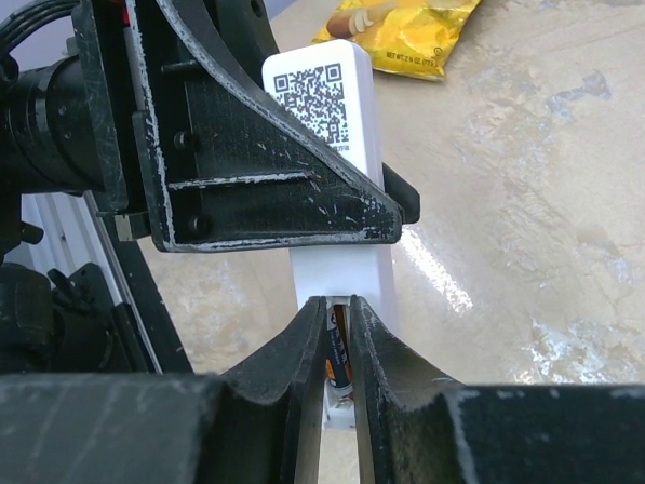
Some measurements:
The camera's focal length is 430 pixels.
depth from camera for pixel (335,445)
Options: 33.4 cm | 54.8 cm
33.4 cm
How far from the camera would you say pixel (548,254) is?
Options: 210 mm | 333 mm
333 mm
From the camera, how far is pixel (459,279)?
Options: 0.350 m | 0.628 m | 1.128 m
0.350 m
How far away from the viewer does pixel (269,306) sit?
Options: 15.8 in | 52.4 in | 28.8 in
15.8 in
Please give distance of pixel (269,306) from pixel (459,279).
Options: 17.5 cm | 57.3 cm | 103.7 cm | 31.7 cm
17.5 cm
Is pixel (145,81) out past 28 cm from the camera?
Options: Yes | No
No
